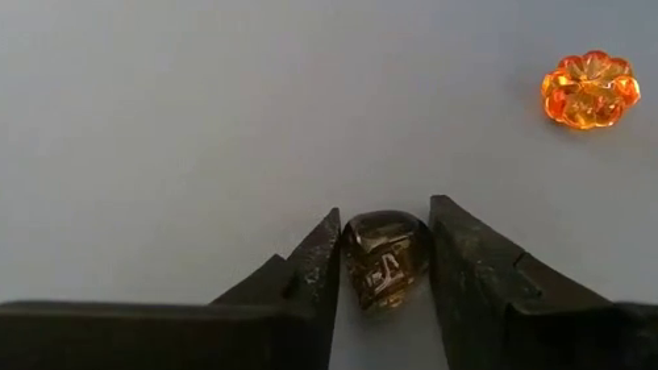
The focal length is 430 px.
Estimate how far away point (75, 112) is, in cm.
11.1
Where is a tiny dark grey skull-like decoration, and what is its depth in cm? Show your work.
Position in the image: (386, 238)
Edge pixels: (379, 210), (399, 304)
Span in the image = sqrt((399 - 379)^2 + (304 - 210)^2) = 96 px
True span: about 1.9 cm
Distance = focal length * true span / span in the image = 430 * 1.9 / 96 = 8.5 cm
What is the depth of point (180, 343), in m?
0.04
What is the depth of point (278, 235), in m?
0.10
